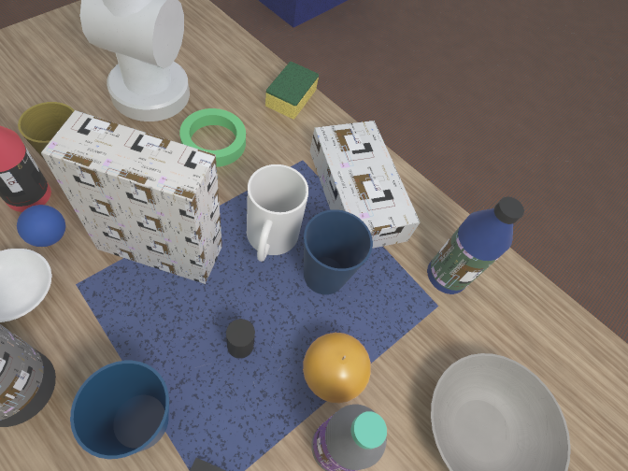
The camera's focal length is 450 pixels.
Measured in 3D, the distance from the bowl at pixel 497,418 to the cup at pixel 121,410 is 0.471 meters.
Relative to the camera, the bowl at pixel 497,418 sits at a depth of 0.586 meters.
With pixel 16,396 set to zero depth, pixel 507,68 sits at 1.583 meters.
The image puts pixel 178,254 at a depth of 0.563 meters.
